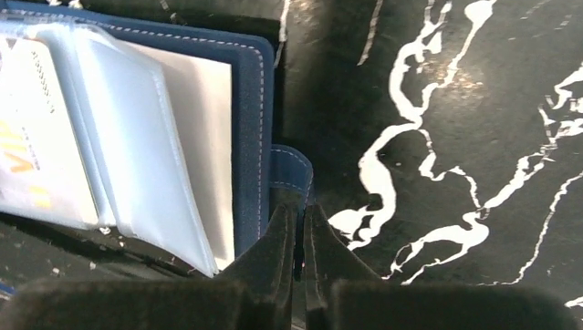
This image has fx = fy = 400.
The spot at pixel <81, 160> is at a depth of 17 cm.
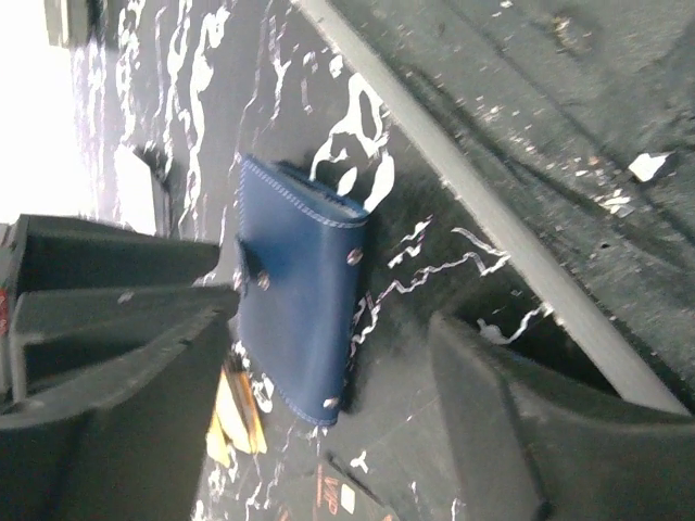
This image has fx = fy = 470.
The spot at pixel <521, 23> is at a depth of 12 cm.
